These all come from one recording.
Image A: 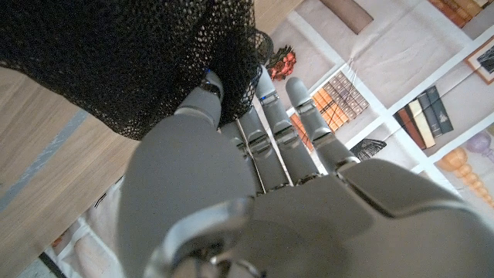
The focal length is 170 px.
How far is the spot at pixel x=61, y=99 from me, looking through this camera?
0.201 m
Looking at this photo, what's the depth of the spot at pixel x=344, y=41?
0.431 m
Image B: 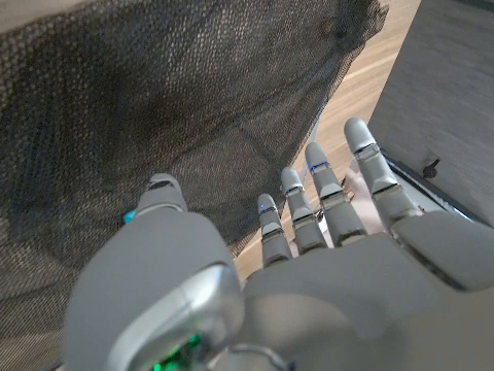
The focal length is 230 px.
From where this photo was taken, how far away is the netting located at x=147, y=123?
0.229 m
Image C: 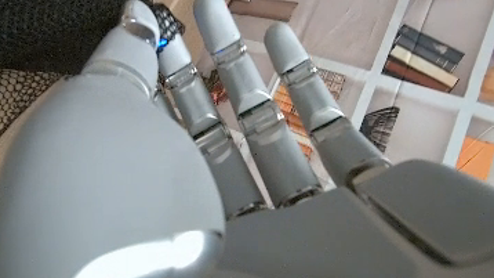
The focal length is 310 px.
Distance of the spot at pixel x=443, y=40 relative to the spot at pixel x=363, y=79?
0.146 m
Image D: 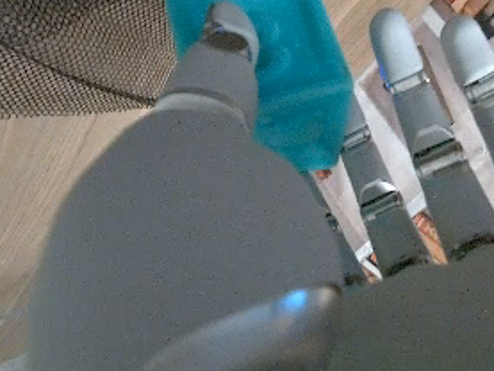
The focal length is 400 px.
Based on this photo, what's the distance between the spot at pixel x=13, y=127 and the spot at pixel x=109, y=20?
0.113 m
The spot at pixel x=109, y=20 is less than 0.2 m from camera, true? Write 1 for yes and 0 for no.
0
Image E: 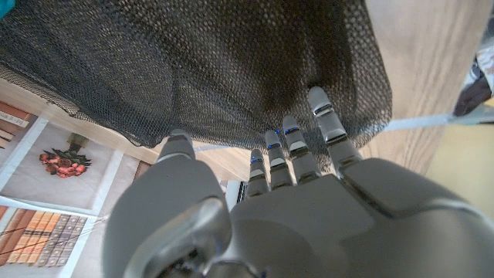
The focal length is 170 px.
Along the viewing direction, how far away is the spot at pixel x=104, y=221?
0.508 m
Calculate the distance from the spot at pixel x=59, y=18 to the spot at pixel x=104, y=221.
0.525 m
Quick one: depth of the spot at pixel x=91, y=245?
0.478 m
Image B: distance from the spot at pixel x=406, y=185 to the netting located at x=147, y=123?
1.994 m
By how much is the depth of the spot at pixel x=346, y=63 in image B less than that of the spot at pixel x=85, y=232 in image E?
0.130 m
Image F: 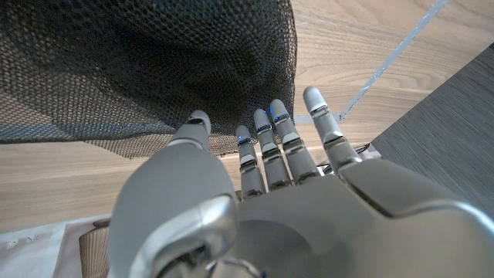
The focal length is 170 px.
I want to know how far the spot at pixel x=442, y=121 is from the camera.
1.250 m
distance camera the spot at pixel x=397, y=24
0.222 m
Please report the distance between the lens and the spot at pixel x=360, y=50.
0.238 m
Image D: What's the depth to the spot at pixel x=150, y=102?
0.386 m
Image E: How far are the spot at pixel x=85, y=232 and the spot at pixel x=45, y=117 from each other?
0.297 m
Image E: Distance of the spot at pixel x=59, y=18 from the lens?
0.166 m
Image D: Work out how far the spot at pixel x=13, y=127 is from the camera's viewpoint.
0.338 m
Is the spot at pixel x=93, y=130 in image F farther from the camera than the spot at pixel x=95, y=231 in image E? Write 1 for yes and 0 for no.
0
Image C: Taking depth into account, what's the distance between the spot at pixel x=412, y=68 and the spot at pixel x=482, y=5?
0.164 m
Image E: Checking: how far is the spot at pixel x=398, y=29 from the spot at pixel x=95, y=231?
0.712 m
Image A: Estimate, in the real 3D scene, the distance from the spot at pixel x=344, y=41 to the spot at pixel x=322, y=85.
0.110 m
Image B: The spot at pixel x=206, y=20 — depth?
0.206 m
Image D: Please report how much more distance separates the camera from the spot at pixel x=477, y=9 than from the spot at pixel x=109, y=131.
0.075 m
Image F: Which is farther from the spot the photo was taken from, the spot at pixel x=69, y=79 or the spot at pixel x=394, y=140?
The spot at pixel x=394, y=140
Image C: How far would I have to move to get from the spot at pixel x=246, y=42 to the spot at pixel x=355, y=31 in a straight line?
0.210 m
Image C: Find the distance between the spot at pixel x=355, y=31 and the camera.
0.649 m
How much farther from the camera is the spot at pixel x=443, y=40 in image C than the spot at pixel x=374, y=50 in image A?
0.204 m
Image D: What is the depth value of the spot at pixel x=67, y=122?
0.361 m
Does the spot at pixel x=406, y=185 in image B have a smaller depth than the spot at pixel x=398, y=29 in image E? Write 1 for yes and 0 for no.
0
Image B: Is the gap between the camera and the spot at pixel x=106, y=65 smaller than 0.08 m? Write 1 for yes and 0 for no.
0
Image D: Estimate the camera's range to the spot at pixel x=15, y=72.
0.292 m
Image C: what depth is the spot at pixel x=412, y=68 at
0.614 m
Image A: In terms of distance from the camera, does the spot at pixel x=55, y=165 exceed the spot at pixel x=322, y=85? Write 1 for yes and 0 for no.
0
